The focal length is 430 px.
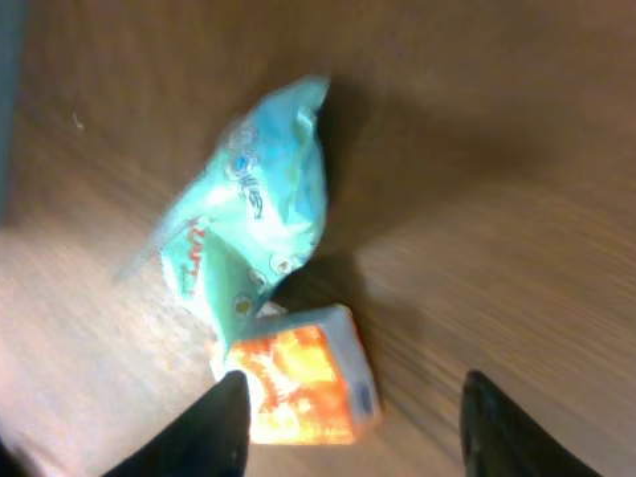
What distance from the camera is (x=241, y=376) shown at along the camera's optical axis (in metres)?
0.09

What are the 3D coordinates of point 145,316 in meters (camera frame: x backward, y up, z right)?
(-0.281, -0.049, -0.109)

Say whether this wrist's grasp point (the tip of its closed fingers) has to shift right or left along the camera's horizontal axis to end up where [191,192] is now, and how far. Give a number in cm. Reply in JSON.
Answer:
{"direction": "left", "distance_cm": 5.9}

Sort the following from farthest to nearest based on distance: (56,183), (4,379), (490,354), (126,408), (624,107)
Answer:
(4,379) → (56,183) → (126,408) → (490,354) → (624,107)

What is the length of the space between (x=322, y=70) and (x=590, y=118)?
111 millimetres

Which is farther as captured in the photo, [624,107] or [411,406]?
[411,406]

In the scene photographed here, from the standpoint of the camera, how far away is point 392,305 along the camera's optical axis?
18.0 cm

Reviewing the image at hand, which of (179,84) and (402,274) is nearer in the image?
(402,274)

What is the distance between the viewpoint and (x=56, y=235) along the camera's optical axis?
1.118 ft

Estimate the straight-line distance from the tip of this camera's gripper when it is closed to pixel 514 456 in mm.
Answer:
42

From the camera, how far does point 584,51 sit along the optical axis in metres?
0.13

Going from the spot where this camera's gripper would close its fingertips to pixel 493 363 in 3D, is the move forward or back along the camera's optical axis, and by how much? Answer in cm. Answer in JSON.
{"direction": "forward", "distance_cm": 6.2}

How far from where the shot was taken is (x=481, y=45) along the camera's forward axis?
0.15 m

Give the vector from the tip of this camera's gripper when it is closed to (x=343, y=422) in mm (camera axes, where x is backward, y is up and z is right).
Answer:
(-75, -38, 4)

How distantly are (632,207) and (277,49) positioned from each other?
16.3cm

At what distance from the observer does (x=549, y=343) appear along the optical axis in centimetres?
14.5

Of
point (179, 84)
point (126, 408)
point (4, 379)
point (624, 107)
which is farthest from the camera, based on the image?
point (4, 379)

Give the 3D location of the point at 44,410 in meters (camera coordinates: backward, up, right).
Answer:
(-0.372, -0.143, -0.227)

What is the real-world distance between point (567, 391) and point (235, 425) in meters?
0.12

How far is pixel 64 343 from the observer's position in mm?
345

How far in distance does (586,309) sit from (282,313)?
13.3 cm

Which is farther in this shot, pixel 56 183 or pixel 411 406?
pixel 56 183

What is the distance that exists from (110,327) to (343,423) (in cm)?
20.4

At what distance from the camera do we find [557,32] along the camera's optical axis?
138 mm

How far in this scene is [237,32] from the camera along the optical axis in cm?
22.1

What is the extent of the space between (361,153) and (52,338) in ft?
1.01

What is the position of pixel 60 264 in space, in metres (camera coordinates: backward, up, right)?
(-0.341, -0.020, -0.196)
